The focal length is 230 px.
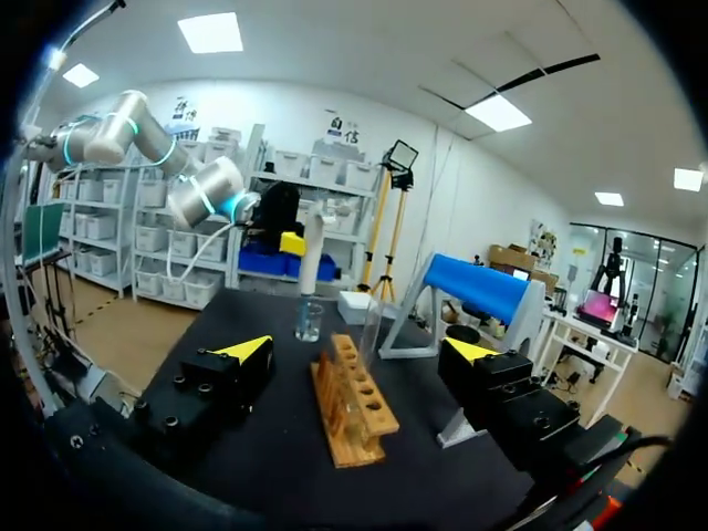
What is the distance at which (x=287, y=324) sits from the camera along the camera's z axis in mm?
611

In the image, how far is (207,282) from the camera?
5.962 ft

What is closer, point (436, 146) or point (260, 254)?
point (260, 254)

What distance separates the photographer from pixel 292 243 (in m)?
0.314

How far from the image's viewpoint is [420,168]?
265.9 centimetres

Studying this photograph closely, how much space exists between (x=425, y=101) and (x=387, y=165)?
1.166 meters

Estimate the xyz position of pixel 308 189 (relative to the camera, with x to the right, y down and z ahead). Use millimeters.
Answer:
(-507, -698, 2234)

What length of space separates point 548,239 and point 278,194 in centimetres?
522.1

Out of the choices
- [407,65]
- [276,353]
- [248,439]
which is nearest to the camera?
[248,439]

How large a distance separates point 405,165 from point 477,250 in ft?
6.308

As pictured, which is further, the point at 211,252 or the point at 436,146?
the point at 436,146

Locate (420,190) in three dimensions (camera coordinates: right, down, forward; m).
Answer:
(0.758, -0.837, 2.699)

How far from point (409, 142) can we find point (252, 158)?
184.8 centimetres

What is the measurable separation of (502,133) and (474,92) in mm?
909

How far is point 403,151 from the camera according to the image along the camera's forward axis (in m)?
1.786

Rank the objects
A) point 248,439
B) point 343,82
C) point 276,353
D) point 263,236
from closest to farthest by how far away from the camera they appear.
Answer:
point 248,439, point 263,236, point 276,353, point 343,82

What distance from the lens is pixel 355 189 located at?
1.984 meters

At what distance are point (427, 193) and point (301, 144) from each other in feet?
5.251

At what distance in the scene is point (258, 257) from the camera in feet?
6.009

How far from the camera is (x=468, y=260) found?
10.165ft

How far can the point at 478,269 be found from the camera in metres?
0.367

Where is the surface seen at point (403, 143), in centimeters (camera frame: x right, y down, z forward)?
(36.5, -95.3, 172.8)

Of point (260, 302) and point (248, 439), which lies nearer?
point (248, 439)
